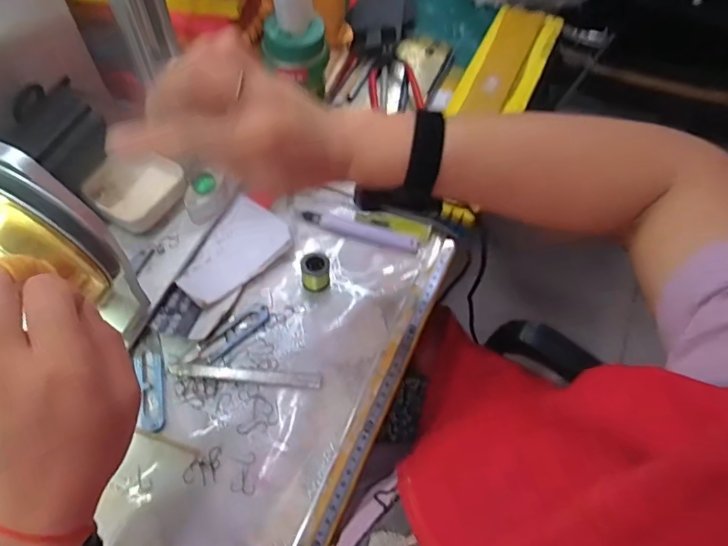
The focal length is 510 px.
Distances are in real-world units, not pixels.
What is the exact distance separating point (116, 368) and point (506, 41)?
589mm

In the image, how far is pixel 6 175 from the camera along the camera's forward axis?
0.920 feet

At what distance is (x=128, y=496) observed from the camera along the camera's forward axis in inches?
15.02

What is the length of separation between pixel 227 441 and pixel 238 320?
0.355 feet

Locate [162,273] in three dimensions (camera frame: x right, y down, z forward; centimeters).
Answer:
(-19.1, 0.1, 46.5)

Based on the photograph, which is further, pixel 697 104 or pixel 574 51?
pixel 697 104

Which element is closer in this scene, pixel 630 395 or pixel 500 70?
pixel 630 395

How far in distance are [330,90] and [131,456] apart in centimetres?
44.6

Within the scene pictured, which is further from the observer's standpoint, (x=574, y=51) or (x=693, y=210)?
(x=574, y=51)

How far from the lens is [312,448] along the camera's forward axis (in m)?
0.41

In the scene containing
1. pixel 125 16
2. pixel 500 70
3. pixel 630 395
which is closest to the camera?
pixel 630 395

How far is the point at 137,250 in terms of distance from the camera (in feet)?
1.52

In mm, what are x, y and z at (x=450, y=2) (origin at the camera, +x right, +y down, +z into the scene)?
(117, -374, 718)

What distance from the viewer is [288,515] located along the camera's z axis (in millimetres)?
390

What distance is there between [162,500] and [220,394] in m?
0.09

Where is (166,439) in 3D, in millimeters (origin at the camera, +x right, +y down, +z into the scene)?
(-163, 137, 405)

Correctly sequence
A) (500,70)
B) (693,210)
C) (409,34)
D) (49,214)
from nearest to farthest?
(49,214)
(693,210)
(500,70)
(409,34)

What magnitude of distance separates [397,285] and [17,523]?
0.35m

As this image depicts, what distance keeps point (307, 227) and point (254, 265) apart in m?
0.07

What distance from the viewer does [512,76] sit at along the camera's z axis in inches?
23.72

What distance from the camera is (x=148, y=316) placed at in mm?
446

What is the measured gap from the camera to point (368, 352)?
1.509 ft

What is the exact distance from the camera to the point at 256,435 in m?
0.42
